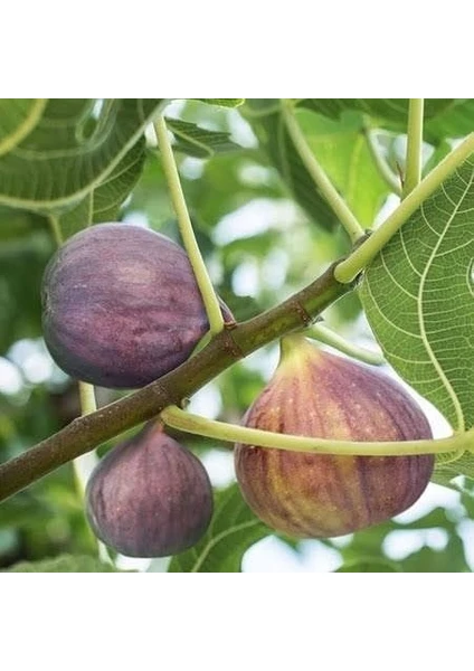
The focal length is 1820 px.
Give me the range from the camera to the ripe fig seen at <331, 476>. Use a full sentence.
The range from the camera to the ripe fig seen at <331, 476> is 460 millimeters.
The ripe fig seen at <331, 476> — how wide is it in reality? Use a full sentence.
Measured across, the ripe fig seen at <331, 476> comes to 50 millimeters.
